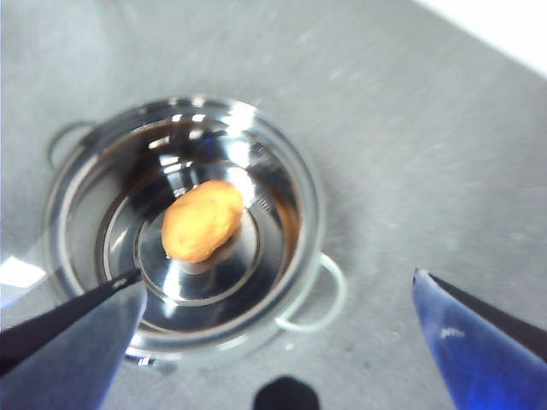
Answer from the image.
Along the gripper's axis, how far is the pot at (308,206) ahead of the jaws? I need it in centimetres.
20.8

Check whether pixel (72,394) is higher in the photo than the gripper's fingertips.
no

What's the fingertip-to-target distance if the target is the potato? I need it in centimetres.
24.2

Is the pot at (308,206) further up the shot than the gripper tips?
yes

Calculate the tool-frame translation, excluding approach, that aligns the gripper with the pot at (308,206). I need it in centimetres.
2.6 right, 5.6 down

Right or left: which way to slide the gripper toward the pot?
right

